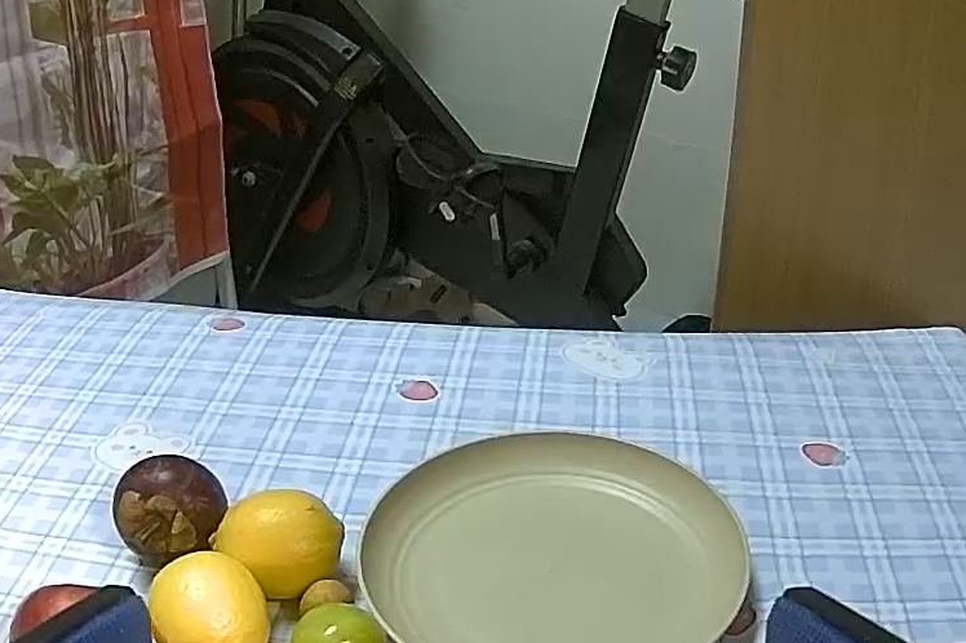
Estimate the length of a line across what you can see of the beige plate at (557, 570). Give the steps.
Real size ~ 19.1 cm
Opposite edges: (360, 568), (748, 568)
Size in pixels = 748 - 360 = 388 px
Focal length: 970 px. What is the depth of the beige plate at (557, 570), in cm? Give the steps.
Depth = focal length * real size / size in pixels = 970 * 19.1 / 388 = 47.8 cm
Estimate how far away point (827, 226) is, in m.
0.739
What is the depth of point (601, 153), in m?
1.184
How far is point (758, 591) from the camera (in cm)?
46.7
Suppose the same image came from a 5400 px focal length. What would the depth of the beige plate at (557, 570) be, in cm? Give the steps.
Depth = focal length * real size / size in pixels = 5400 * 19.1 / 388 = 265.8 cm
